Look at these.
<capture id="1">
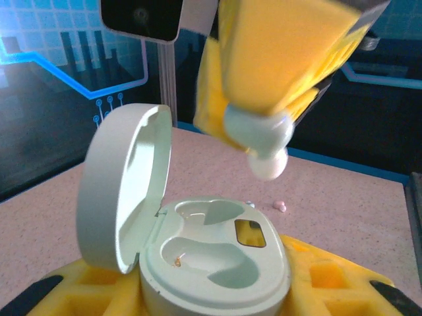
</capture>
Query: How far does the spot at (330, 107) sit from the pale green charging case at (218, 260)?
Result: ~67.8 centimeters
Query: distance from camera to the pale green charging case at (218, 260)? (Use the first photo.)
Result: Somewhere near 6.8 centimeters.
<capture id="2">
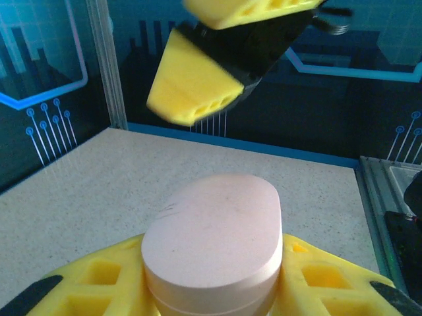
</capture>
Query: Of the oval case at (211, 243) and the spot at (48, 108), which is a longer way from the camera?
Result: The spot at (48, 108) is the more distant one.
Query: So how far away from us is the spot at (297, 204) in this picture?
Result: 50.6 centimeters, roughly.
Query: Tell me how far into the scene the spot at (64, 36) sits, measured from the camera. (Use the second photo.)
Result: Approximately 62.8 centimeters.
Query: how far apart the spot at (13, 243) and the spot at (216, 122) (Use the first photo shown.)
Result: My estimate is 48.9 centimeters.
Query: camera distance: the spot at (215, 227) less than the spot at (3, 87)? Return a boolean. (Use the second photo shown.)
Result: true
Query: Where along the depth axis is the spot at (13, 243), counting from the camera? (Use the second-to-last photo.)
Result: 41.4 centimeters from the camera.
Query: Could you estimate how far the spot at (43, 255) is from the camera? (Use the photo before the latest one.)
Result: I'd say 39.5 centimeters.
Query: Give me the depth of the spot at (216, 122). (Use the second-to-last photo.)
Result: Around 8.0 centimeters.
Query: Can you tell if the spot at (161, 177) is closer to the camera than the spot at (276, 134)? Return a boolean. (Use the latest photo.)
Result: true
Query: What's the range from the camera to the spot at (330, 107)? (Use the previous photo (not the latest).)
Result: Roughly 65.4 centimeters.
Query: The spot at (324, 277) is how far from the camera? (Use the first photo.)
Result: Maybe 6.6 centimeters.
